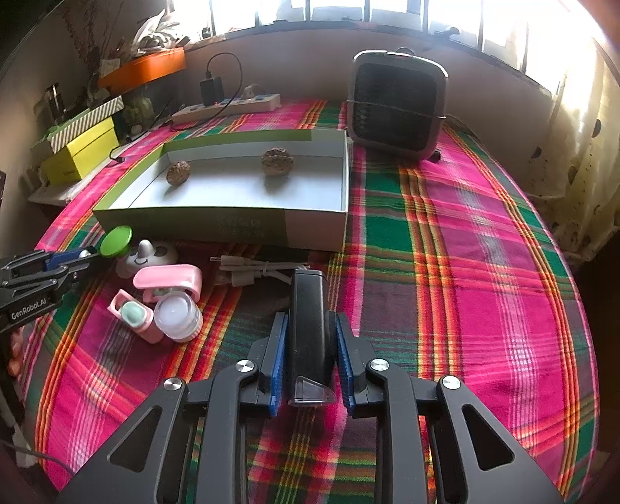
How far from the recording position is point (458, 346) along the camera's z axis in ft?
0.385

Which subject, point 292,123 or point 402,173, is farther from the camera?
point 292,123

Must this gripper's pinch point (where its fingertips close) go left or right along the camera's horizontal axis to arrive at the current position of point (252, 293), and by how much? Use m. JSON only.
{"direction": "left", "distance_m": 0.036}

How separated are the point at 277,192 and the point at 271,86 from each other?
479 millimetres

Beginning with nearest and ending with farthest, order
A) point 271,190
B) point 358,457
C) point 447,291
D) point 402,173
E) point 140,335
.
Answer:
point 358,457
point 140,335
point 447,291
point 271,190
point 402,173

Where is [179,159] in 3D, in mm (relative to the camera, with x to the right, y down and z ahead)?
(-176, -138, 270)

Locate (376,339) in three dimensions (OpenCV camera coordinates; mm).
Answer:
(38, 45, 125)

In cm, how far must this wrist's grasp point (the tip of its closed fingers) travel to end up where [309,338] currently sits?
2.9

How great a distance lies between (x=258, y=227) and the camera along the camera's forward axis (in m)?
0.154

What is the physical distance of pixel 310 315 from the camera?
0.108 meters

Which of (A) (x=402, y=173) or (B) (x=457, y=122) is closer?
(A) (x=402, y=173)

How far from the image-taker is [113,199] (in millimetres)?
187

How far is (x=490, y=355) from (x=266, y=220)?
0.558 ft

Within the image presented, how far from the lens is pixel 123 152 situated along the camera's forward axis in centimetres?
36.8

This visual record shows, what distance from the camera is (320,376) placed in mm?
93

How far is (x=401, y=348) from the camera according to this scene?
0.396 feet

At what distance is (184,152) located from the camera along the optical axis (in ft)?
0.862

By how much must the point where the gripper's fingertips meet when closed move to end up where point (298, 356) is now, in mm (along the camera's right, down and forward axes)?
(-5, 5, -32)

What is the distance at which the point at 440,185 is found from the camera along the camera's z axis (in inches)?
8.94

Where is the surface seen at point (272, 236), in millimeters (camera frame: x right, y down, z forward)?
(-24, -16, 158)

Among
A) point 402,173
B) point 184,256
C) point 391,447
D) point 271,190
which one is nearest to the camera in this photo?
point 391,447

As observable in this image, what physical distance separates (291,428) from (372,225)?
15.2cm

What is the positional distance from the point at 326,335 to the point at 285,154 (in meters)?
0.179

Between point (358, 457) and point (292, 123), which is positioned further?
point (292, 123)

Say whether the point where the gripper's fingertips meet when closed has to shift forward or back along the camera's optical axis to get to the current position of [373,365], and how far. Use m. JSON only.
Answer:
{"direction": "back", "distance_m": 0.051}

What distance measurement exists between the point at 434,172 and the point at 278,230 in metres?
0.213

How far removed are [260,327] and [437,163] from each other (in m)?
0.289
